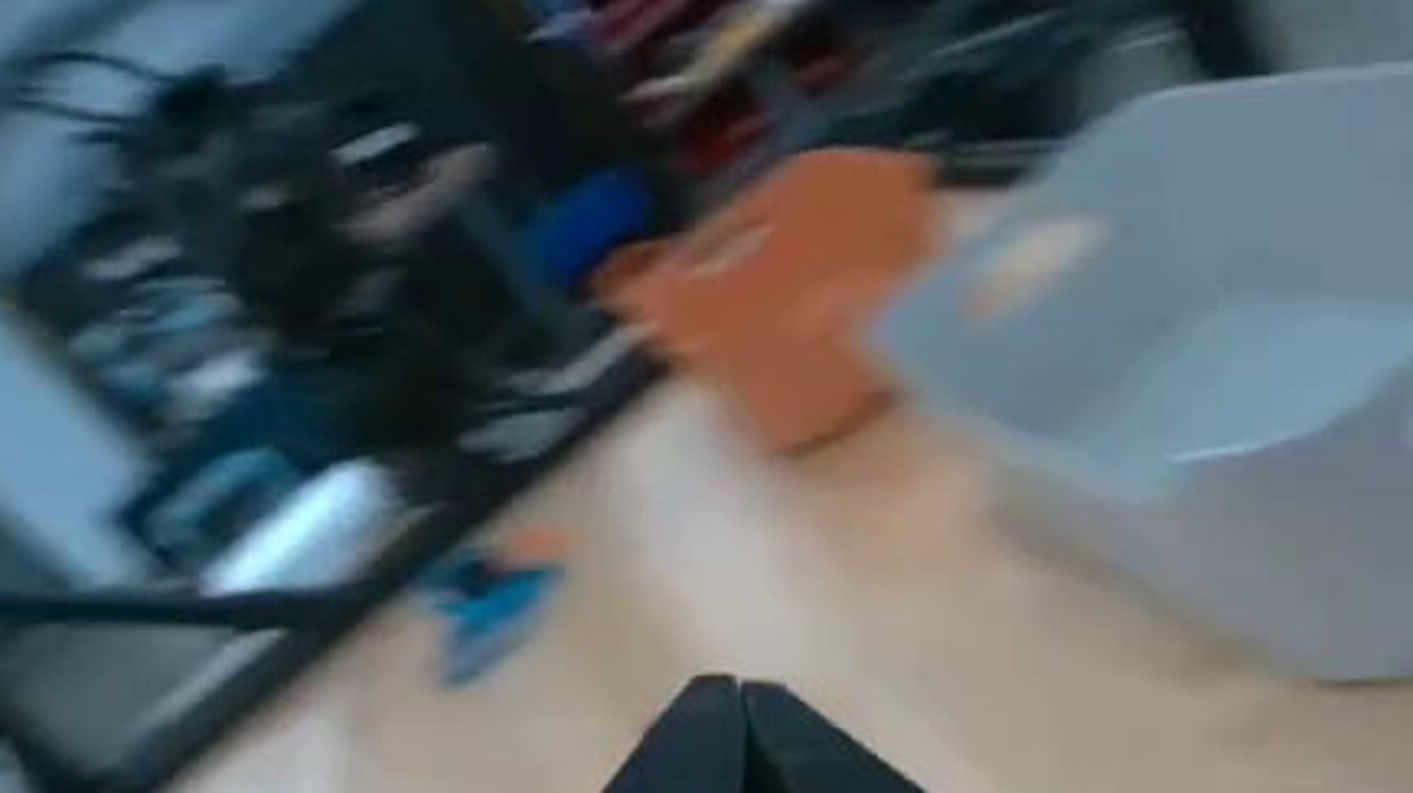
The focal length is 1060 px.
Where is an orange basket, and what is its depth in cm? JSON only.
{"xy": [778, 318], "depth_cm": 47.2}
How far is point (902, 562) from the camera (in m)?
0.396
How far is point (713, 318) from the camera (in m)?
0.662
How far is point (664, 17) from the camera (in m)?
3.249
